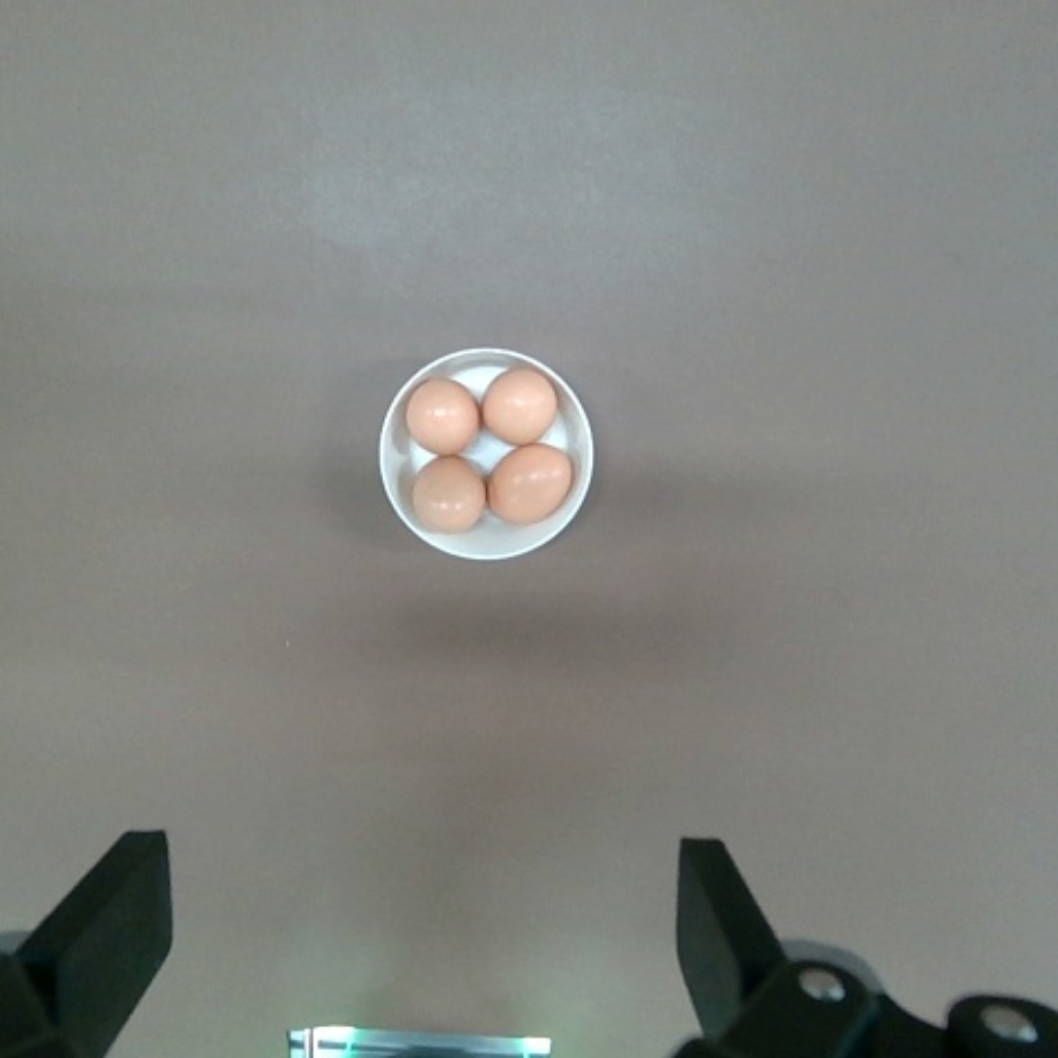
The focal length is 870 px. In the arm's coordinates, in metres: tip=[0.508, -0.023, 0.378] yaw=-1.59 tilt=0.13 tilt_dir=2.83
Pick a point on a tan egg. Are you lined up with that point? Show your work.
Tan egg: at (531, 482)
Where the gripper would land: (485, 504)
Gap right in the picture ~ 0.026 m
Gap up in the picture ~ 0.012 m
Picture right, in the arm's axes = (cos(yaw), sin(yaw)) = (cos(-1.59), sin(-1.59)) = (-0.019, -1.000)
Picture up, in the arm's axes = (-sin(yaw), cos(yaw)) = (1.000, -0.019)
Move = gap right * picture right + gap up * picture up = 0.026 * (-0.019, -1.000) + 0.012 * (1.000, -0.019) = (0.012, -0.026) m
New position = tip + move = (0.508, -0.023) + (0.012, -0.026) = (0.520, -0.049) m
Distance to move = sqrt(0.012**2 + (-0.026)**2) = 0.029 m
Lined up (within 0.02 m)? 0.029 >= 0.02, so no
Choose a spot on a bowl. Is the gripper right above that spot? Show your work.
Bowl: at (495, 537)
Where the gripper would land: (485, 504)
Gap right in the picture ~ 0.005 m
Gap up in the picture ~ -0.021 m
Picture right, in the arm's axes = (cos(yaw), sin(yaw)) = (cos(-1.59), sin(-1.59)) = (-0.019, -1.000)
Picture up, in the arm's axes = (-sin(yaw), cos(yaw)) = (1.000, -0.019)
Move = gap right * picture right + gap up * picture up = 0.005 * (-0.019, -1.000) + (-0.021) * (1.000, -0.019) = (-0.021, -0.005) m
New position = tip + move = (0.508, -0.023) + (-0.021, -0.005) = (0.487, -0.028) m
Distance to move = sqrt((-0.021)**2 + (-0.005)**2) = 0.022 m
Lined up (within 0.02 m)? 0.022 >= 0.02, so no
